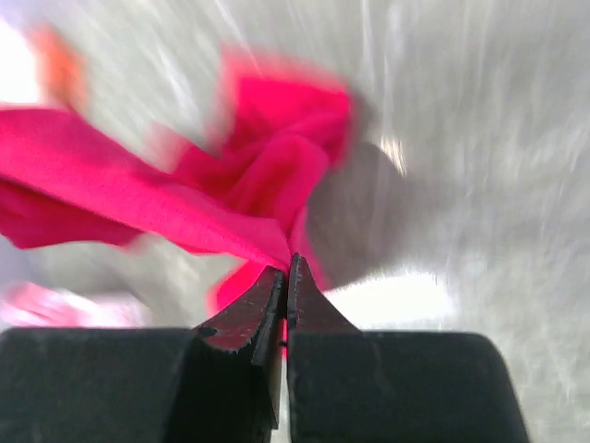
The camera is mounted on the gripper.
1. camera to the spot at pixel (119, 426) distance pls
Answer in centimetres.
2.9 centimetres, roughly.
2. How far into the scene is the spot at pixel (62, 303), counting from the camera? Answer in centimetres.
The camera is 46.8 centimetres from the spot at pixel (62, 303).
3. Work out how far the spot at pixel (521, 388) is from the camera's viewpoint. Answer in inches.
Approximately 12.3 inches.
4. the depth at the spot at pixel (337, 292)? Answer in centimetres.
The camera is 38.0 centimetres from the spot at pixel (337, 292).
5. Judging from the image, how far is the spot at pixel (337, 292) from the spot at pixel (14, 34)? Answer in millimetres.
Estimated: 557 millimetres.
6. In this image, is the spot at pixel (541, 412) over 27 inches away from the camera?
no
